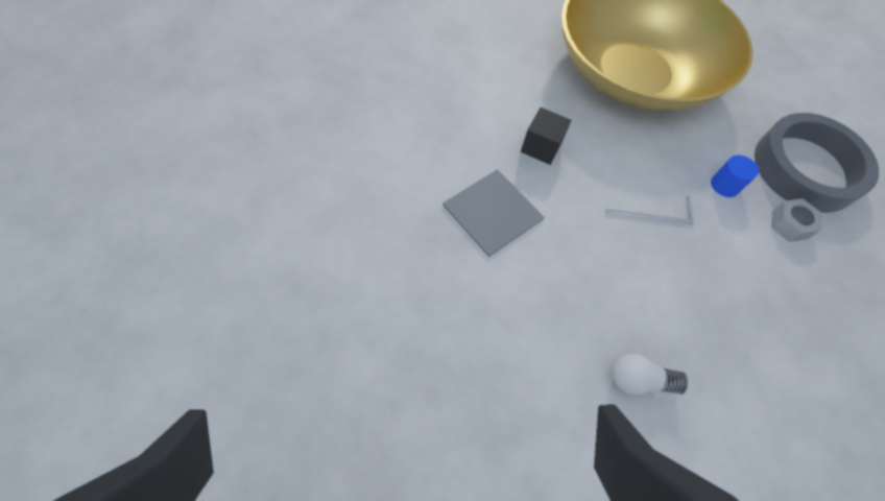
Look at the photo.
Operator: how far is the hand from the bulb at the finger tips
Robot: ~270 mm
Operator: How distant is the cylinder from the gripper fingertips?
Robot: ~421 mm
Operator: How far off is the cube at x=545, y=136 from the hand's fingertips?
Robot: ~357 mm
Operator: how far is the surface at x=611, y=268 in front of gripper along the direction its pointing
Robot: ~286 mm
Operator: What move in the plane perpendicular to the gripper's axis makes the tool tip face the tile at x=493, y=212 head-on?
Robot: 58 mm right, then 10 mm up
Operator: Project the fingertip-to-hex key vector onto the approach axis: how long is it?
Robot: ~318 mm
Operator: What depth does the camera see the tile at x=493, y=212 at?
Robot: ~426 mm
